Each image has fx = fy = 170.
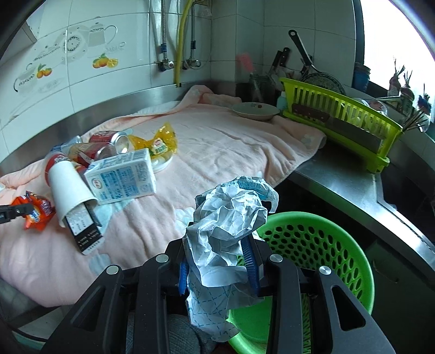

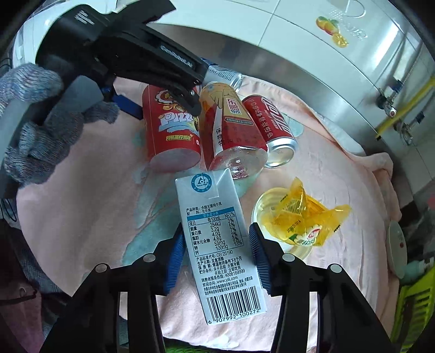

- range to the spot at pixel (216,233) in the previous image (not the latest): 90 mm
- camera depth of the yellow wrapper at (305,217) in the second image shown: 149 mm
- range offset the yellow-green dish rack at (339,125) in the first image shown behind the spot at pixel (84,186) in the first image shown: 171 mm
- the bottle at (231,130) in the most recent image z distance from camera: 165 mm
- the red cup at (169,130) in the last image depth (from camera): 150 mm
